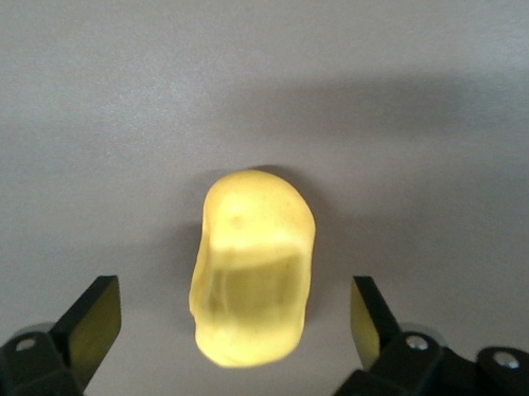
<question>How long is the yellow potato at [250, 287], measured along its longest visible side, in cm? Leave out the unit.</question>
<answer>8.2</answer>
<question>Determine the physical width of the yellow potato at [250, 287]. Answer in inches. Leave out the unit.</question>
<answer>1.9</answer>
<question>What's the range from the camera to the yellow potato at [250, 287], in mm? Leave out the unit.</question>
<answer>168</answer>
